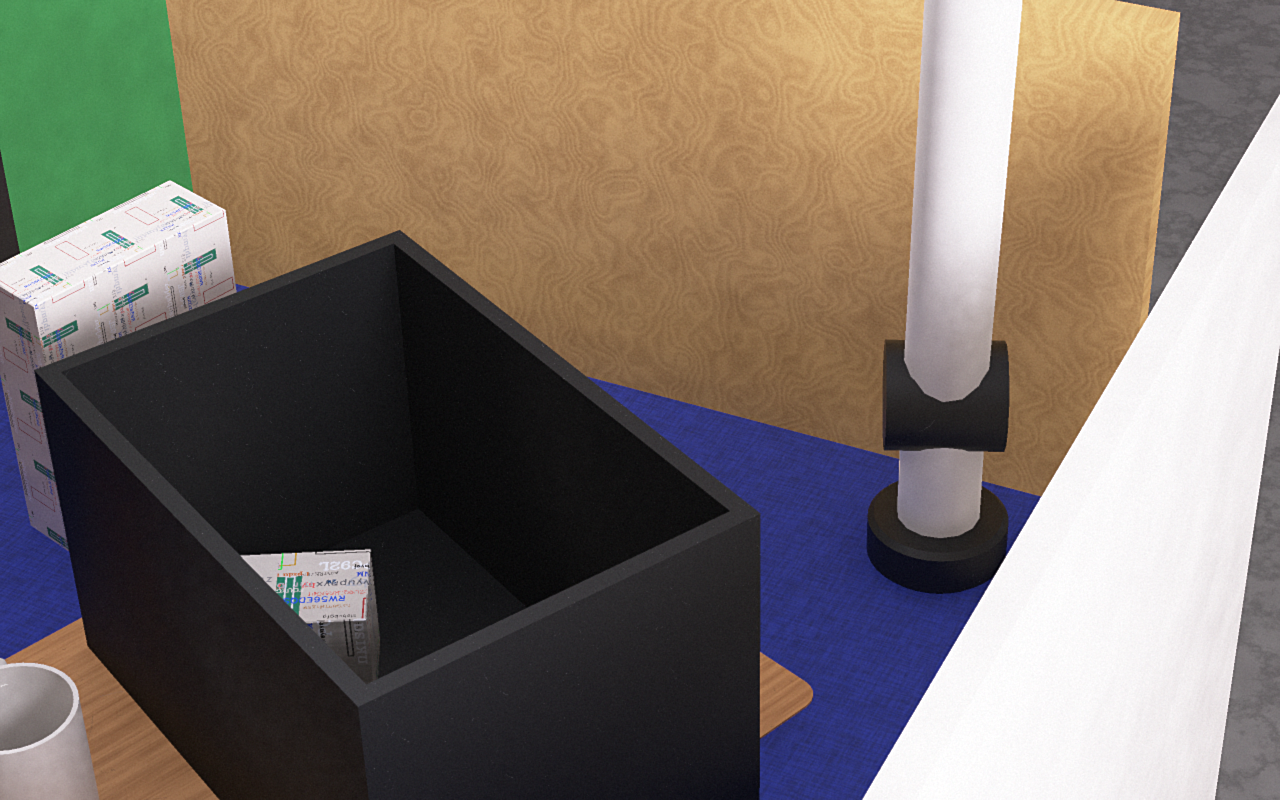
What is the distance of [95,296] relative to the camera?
5.559 ft

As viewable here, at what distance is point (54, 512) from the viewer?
177.6cm

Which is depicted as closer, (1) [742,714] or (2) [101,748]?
(1) [742,714]

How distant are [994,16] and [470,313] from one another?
0.39 m

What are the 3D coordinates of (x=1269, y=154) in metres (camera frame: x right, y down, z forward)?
(0.366, -0.143, 1.515)

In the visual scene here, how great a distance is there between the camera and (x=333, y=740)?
1.37 m

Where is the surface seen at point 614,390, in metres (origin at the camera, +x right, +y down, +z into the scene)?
(-0.019, -0.007, 1.930)

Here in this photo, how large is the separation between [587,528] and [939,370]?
243mm

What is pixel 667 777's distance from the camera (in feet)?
4.95

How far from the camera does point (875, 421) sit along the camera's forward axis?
6.493 feet

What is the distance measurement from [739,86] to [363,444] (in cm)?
38.0

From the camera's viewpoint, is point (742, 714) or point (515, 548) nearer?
point (742, 714)

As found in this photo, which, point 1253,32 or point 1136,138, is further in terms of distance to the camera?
point 1253,32

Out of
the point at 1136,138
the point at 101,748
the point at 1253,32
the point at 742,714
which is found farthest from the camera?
the point at 1253,32

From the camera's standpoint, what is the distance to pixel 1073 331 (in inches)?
72.95

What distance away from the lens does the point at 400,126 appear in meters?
2.03

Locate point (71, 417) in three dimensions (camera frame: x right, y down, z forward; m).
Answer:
(-0.338, 0.010, 1.550)

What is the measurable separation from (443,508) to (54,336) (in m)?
0.28

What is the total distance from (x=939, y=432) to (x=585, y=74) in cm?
43.6

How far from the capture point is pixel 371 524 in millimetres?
1792

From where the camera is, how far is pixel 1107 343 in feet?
6.05

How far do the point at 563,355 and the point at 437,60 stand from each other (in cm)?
26.3

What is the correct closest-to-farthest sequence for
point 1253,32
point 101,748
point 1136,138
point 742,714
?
1. point 742,714
2. point 101,748
3. point 1136,138
4. point 1253,32
